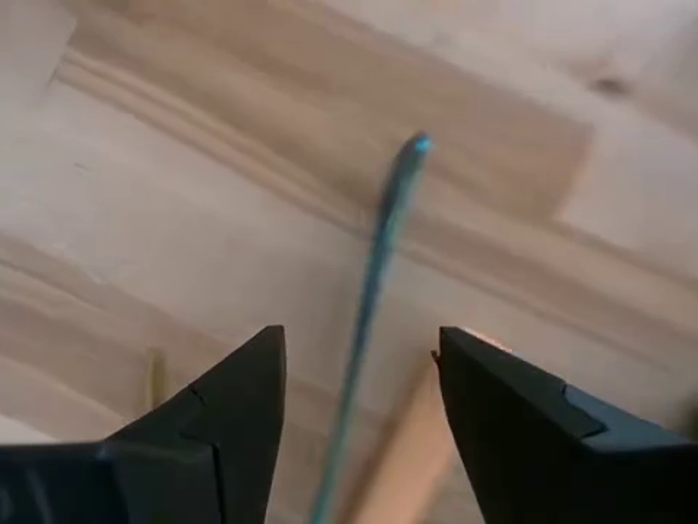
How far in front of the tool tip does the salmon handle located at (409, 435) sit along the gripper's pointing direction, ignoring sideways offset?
About 0.027 meters
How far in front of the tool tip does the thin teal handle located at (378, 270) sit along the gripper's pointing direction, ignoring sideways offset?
About 0.045 meters
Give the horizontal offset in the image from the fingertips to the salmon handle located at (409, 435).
Right by 0.017 meters
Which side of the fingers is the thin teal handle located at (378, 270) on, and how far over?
Right by 0.007 meters
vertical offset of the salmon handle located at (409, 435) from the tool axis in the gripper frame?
Down by 0.050 meters
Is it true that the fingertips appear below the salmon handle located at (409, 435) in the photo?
No
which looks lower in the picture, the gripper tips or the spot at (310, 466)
The spot at (310, 466)
